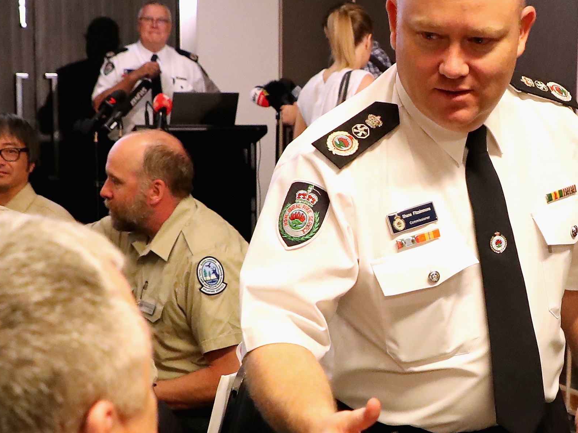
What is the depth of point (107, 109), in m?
6.727
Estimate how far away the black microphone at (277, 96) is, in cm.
685.5
